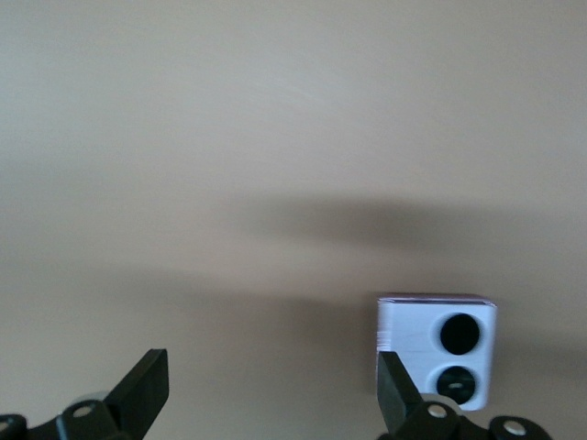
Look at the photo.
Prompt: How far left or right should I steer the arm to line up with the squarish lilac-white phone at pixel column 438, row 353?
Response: Right: 11.1 cm

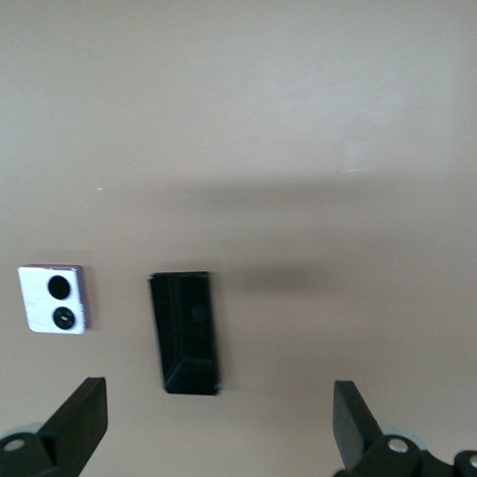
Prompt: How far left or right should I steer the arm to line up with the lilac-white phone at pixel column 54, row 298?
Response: Left: 22.3 cm

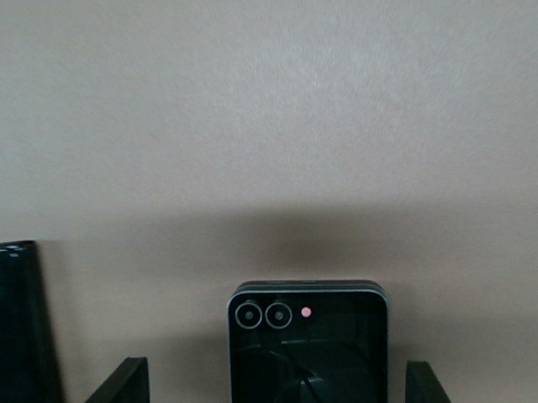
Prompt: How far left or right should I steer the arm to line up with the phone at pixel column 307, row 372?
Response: Right: 1.1 cm

